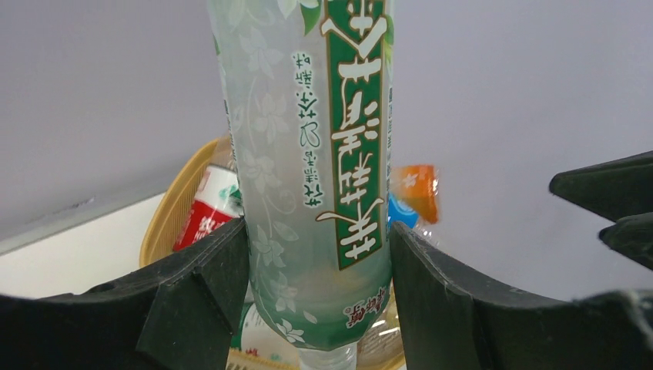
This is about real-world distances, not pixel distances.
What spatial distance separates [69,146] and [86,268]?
0.604 feet

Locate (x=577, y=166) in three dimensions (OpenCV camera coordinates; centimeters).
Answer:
(41.8, -3.7, 56.0)

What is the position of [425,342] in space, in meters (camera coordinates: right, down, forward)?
(0.025, 0.041, 0.089)

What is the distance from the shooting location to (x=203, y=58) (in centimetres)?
55.4

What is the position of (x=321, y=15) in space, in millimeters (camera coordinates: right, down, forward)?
(-2, -44, 85)

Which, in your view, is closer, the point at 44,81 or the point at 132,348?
the point at 132,348

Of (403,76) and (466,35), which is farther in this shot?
(403,76)

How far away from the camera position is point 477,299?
2.40 inches

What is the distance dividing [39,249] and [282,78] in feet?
1.953

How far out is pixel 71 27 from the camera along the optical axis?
0.381 meters

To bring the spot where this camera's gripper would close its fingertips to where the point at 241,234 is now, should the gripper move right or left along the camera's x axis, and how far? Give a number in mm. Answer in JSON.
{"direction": "left", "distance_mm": 29}

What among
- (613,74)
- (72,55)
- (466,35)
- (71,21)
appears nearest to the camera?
(71,21)

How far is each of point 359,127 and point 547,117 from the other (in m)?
0.590

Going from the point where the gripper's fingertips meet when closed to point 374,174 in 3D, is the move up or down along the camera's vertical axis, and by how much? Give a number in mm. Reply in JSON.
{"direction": "up", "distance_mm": 21}

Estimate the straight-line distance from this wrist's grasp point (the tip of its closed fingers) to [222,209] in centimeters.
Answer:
18.3

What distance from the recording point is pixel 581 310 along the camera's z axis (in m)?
0.038

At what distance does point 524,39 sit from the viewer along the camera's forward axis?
537mm

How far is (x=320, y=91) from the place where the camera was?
0.302ft

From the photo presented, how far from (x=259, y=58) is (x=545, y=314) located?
0.279 ft

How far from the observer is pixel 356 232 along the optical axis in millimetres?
113

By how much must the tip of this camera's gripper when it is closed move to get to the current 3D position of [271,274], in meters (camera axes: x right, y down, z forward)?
(-0.017, 0.014, -0.030)

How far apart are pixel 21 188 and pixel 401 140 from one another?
65.0 cm

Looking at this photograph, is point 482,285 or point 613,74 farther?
point 613,74

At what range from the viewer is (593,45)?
1.614 feet

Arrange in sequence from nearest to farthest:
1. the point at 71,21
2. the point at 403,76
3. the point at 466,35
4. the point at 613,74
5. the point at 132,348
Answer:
the point at 132,348
the point at 71,21
the point at 613,74
the point at 466,35
the point at 403,76

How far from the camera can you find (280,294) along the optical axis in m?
0.120

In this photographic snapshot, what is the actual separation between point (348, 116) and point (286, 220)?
38 mm
